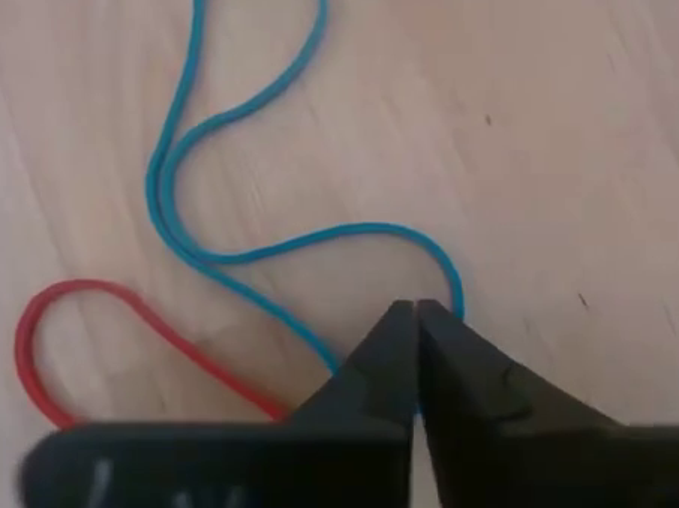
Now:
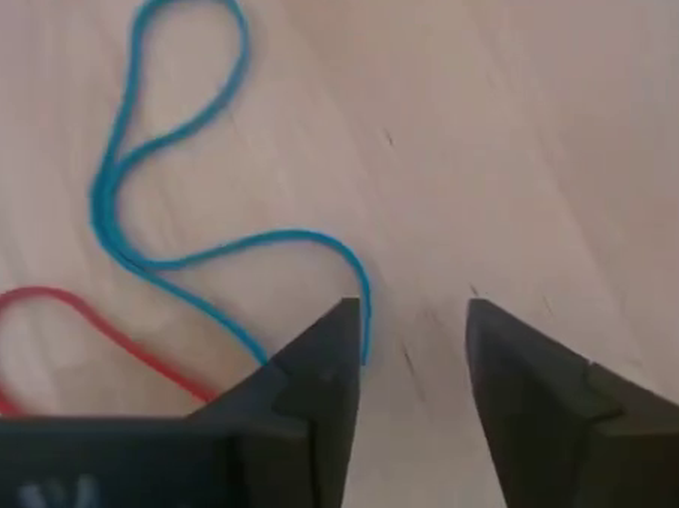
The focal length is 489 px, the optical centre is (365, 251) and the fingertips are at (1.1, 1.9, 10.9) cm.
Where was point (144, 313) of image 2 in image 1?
[204, 313]
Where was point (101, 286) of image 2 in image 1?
[156, 281]
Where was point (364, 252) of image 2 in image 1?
[455, 249]
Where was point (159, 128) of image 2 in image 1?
[224, 102]
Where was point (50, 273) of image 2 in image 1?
[101, 265]
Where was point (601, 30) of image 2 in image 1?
out of view
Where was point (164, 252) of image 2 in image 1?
[227, 245]
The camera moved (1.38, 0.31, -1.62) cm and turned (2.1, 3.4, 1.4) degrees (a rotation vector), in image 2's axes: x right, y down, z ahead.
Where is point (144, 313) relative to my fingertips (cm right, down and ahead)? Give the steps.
In image 1: (204, 313)
Lens distortion: small
With the camera's turn undone = (204, 313) rotated by (-2.1, -3.4, -1.4) degrees = (172, 337)
Parallax in x = 172 - 144 = 28 px
Pixels from centre = 172 - 365 = -193 px
Depth = (focal length * move right - pixels from centre * move ahead) / parallax = (489 * 1.38 - (-193) * (-1.62)) / 28 = (674.82 - 312.66) / 28 = 362.16 / 28 = 12.9 cm
Right of the camera = (x - centre x) * depth / focal length = (144 - 365) * 12.9 / 489 = -5.8 cm
Down from the camera = (y - centre y) * depth / focal length = (313 - 251) * 12.9 / 489 = 1.6 cm
From the fingertips = (right, down, depth) - fingertips = (-5.8, 1.6, 12.9) - (1.1, 1.9, 10.9) = (-6.9, -0.3, 2.0) cm
Is that point where the fingertips would close? no
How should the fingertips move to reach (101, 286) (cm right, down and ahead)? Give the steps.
In image 1: (156, 281)
Lens distortion: small, but the parallax is too slight for a reliable depth
Depth ≈ 12.3 cm
Right of the camera = (x - centre x) * depth / focal length = (101 - 365) * 12.3 / 489 = -6.6 cm
Down from the camera = (y - centre y) * depth / focal length = (286 - 251) * 12.3 / 489 = 0.9 cm
From the fingertips = (right, down, depth) - fingertips = (-6.6, 0.9, 12.3) - (1.1, 1.9, 10.9) = (-7.7, -1.0, 1.4) cm
Is that point where the fingertips would close? no
